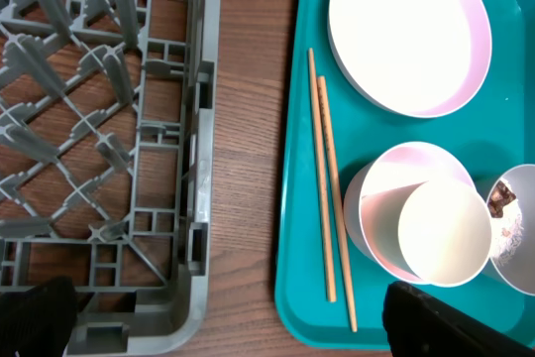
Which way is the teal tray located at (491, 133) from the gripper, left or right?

Right

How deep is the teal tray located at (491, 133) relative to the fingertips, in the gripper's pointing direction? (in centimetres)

Roughly 27 centimetres

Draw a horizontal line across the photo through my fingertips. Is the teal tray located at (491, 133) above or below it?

Above

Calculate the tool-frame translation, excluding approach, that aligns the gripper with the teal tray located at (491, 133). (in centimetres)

29 centimetres to the right, then 4 centimetres down

